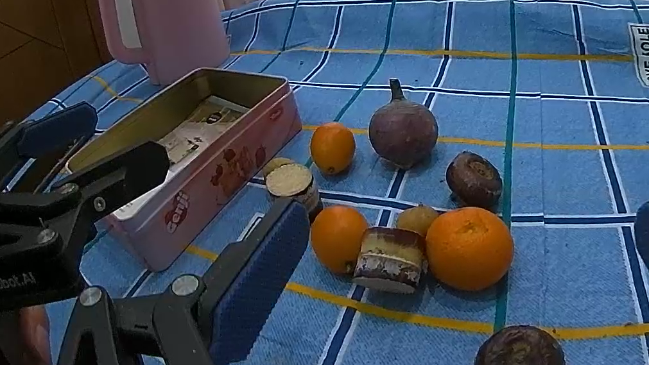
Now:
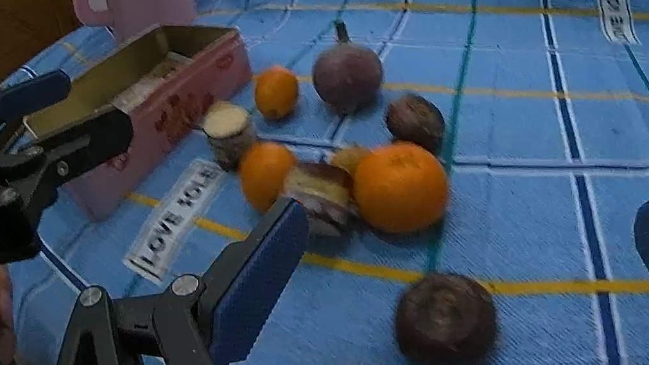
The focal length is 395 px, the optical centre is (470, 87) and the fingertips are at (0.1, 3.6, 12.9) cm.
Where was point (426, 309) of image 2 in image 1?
[505, 358]
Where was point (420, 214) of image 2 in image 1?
[489, 272]
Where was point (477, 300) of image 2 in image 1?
[547, 348]
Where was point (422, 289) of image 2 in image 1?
[499, 341]
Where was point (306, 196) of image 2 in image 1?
[385, 260]
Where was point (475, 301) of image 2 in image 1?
[545, 349]
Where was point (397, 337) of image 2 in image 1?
out of view
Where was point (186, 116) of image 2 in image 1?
[240, 169]
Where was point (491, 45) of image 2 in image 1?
[533, 95]
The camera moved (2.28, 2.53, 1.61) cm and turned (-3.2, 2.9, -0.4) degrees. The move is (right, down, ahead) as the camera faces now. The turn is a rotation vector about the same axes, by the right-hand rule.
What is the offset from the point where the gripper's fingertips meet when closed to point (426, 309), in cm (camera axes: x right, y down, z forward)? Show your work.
In image 1: (505, 358)
Lens distortion: too large to triangulate
Estimated depth ≈ 12.6 cm
Right of the camera ≈ -1.6 cm
Down from the camera ≈ 8.0 cm
From the fingertips = (right, down, depth) − fingertips = (-1.6, 8.0, 12.6) − (0.1, 3.6, 12.9) = (-1.7, 4.4, -0.3) cm
Is that point where the fingertips would close? no
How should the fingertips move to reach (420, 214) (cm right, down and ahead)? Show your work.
In image 1: (489, 272)
Lens distortion: too large to triangulate
Estimated depth ≈ 17.0 cm
Right of the camera ≈ -2.3 cm
Down from the camera ≈ 5.7 cm
From the fingertips = (right, down, depth) − fingertips = (-2.3, 5.7, 17.0) − (0.1, 3.6, 12.9) = (-2.4, 2.1, 4.1) cm
Is that point where the fingertips would close? no
